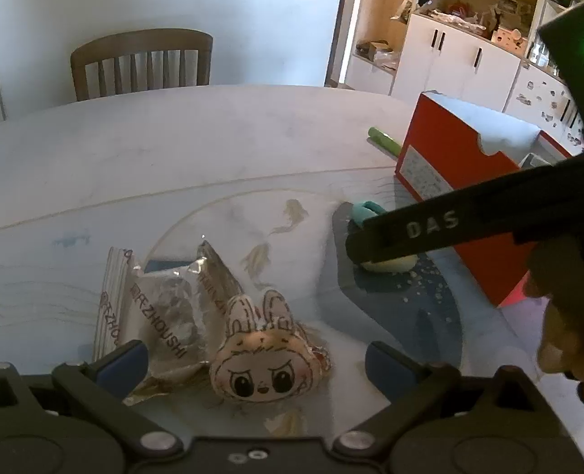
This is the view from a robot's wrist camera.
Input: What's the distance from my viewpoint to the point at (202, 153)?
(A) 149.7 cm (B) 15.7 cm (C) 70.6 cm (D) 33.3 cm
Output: D
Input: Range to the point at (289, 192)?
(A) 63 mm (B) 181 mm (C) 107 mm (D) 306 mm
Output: D
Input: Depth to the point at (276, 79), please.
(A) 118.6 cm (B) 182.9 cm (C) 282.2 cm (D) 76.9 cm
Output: A
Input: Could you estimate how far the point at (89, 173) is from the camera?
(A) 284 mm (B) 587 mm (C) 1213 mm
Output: A
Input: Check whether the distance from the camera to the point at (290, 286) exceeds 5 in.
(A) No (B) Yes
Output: B
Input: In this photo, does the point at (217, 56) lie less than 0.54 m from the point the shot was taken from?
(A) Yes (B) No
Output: B
